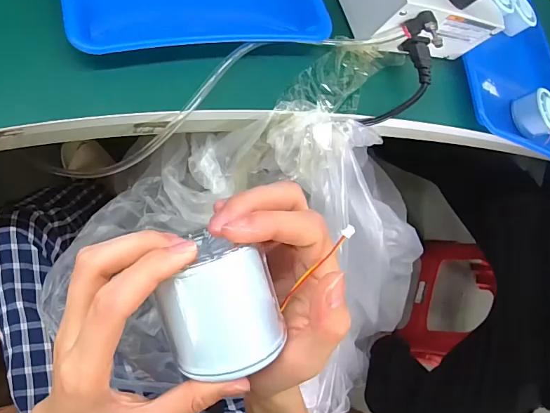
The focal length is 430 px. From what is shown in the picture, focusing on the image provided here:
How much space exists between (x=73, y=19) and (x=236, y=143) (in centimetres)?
19.5

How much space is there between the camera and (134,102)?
35.7cm

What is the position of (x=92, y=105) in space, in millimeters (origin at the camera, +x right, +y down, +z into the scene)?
(-151, -92, 345)

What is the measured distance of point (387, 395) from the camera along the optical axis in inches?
35.06

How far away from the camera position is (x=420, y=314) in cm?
115.3

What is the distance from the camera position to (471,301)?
138.2 cm

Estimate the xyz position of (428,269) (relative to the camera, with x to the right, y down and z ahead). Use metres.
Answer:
(0.458, 0.157, 1.209)

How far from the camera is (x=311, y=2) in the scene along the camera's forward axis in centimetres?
41.9

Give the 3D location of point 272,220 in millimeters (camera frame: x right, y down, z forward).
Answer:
(-1, 6, 185)

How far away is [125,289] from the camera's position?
15.7 centimetres

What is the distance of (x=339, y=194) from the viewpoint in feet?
1.517

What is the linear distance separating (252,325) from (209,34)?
0.939 feet

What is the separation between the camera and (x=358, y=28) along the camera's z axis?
1.477 feet

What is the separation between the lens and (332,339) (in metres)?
0.179
